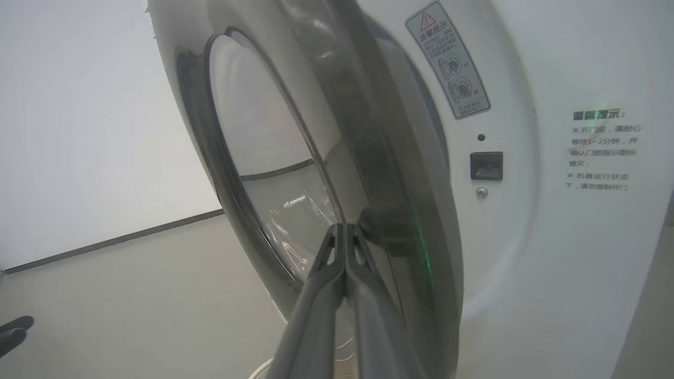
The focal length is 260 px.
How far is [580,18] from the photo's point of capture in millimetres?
108

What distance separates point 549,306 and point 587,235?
0.208 feet

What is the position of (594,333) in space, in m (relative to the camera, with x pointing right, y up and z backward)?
(0.171, -0.093, -0.156)

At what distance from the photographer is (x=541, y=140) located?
0.145 m

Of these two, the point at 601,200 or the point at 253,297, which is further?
the point at 253,297

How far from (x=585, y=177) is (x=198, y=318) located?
0.957 metres

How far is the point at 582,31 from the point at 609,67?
0.020 metres

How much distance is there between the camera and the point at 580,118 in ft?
0.403

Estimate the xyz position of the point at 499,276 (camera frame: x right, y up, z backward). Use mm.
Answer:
(131, -68, -198)

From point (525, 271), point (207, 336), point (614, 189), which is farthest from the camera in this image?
point (207, 336)

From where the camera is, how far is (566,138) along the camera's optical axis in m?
0.131

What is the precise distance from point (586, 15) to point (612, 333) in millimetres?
184

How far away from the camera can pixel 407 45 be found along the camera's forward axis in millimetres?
181

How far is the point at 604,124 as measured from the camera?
117mm

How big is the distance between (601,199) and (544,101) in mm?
60

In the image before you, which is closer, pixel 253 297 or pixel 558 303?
pixel 558 303

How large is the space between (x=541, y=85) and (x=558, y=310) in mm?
150

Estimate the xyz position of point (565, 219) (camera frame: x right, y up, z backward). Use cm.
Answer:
(13.9, -1.7, -14.7)

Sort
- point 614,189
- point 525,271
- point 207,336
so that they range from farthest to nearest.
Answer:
1. point 207,336
2. point 525,271
3. point 614,189

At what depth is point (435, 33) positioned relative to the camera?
16.7 cm

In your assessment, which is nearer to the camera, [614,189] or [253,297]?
[614,189]

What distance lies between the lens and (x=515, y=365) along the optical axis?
20.1 centimetres

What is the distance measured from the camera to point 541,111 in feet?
0.450
